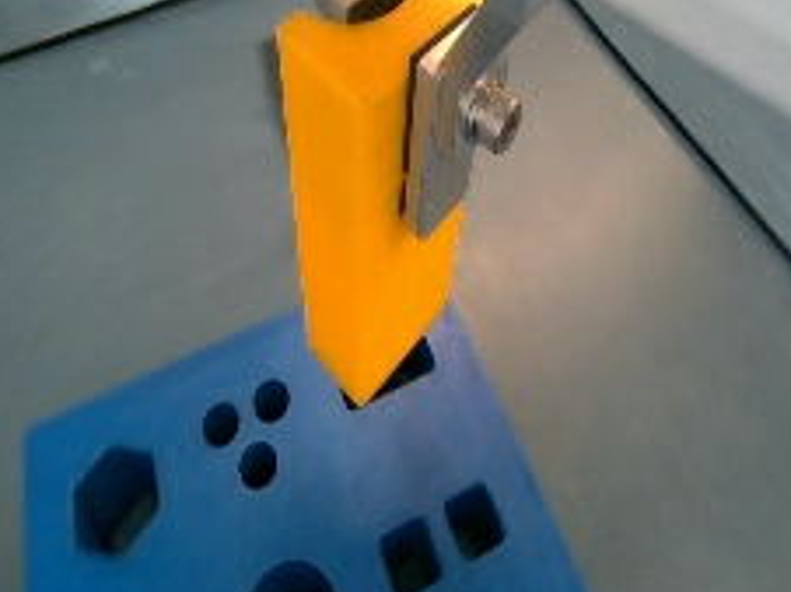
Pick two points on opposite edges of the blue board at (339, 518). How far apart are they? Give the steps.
Physical size ≈ 24.3 cm
Edges: (26, 518), (547, 518)
Size in the image = 547 - 26 = 521 px
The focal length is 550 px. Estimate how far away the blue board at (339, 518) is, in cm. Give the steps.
Distance from the camera = focal length × physical size / size in the image = 550 × 24.3 / 521 = 25.7 cm
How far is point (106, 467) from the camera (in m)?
0.28
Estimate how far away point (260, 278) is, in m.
0.38
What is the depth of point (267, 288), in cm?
37.4
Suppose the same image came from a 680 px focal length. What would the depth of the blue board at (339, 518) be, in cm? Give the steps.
Distance from the camera = focal length × physical size / size in the image = 680 × 24.3 / 521 = 31.7 cm
